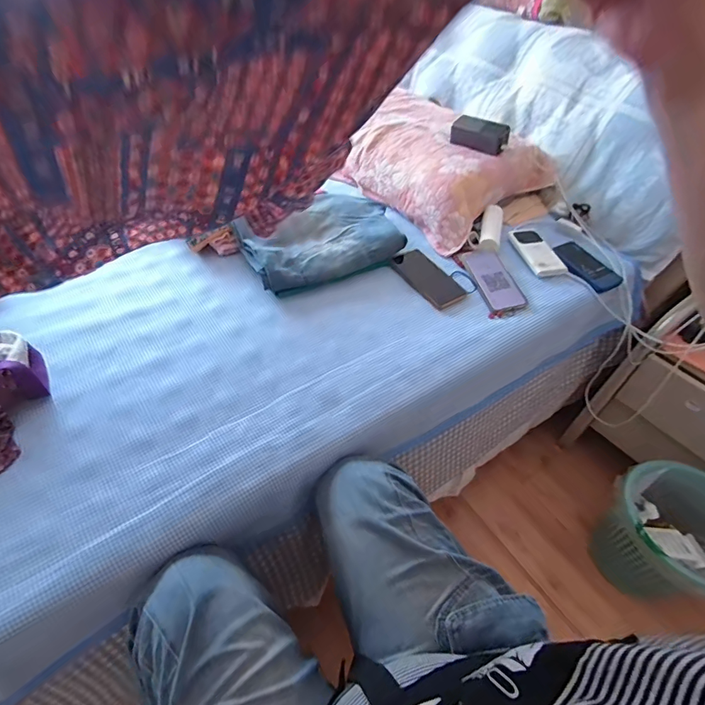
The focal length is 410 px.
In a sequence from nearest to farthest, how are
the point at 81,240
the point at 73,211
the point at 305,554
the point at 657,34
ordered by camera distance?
the point at 657,34, the point at 73,211, the point at 81,240, the point at 305,554

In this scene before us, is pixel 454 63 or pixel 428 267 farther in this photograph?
pixel 454 63

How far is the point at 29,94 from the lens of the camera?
0.818ft

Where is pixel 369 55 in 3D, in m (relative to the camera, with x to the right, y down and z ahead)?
(0.014, -0.258, 0.366)

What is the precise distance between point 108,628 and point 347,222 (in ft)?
2.65

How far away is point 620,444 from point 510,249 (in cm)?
58.0

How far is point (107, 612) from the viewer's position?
0.52 meters

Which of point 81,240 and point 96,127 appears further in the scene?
point 81,240

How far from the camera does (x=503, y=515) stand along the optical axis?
1044mm

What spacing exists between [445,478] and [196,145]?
2.435 ft

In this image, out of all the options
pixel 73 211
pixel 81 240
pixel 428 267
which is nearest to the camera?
pixel 73 211

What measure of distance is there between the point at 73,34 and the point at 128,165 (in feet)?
0.61

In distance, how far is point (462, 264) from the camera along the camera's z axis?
900 mm

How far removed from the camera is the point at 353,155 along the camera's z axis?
3.577ft

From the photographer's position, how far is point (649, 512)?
934mm

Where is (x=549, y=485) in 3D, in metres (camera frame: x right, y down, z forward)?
(0.517, 0.352, 1.101)

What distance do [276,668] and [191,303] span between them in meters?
0.60

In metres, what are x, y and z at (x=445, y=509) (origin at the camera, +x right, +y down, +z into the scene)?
(0.233, 0.397, 1.037)

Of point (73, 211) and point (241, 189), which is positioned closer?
point (73, 211)

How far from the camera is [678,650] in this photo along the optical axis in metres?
0.23

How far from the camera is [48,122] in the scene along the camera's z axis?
0.28m

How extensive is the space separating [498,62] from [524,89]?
11.8 centimetres

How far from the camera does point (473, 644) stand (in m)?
0.45
